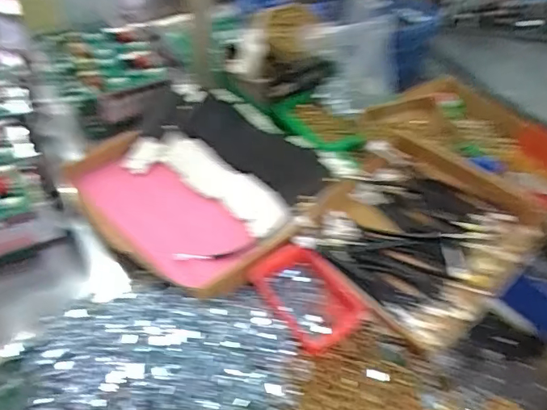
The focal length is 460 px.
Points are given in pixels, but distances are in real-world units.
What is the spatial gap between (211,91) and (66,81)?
322 millimetres

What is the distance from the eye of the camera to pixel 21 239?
79.2cm

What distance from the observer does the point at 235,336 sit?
2.067ft

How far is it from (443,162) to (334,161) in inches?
7.94

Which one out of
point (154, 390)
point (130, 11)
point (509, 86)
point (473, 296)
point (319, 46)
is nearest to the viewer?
point (154, 390)

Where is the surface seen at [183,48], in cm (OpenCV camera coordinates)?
(-26.0, -44.9, 130.9)

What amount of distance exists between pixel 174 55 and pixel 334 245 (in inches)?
30.78

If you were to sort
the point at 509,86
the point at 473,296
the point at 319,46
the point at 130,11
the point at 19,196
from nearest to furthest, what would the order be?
the point at 473,296 → the point at 19,196 → the point at 319,46 → the point at 509,86 → the point at 130,11

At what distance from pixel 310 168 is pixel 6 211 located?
536mm

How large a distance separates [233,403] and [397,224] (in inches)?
14.60

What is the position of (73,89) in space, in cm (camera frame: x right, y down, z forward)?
(-44.7, -25.9, 101.9)

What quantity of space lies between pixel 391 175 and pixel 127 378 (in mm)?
532

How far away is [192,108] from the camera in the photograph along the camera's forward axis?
104.2 centimetres

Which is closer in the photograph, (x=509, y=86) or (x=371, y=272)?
(x=371, y=272)

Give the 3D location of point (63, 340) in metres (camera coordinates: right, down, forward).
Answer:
(-0.293, 0.190, 0.636)

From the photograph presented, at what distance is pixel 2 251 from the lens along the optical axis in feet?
2.559

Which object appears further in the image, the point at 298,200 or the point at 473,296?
the point at 298,200

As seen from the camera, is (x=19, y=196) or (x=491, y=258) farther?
(x=19, y=196)

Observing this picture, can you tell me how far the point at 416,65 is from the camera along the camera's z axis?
1225 mm

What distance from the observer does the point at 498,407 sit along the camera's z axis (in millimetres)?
593

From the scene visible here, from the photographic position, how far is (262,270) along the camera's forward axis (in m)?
0.701

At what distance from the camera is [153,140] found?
3.343ft

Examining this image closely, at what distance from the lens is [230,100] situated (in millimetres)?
1104
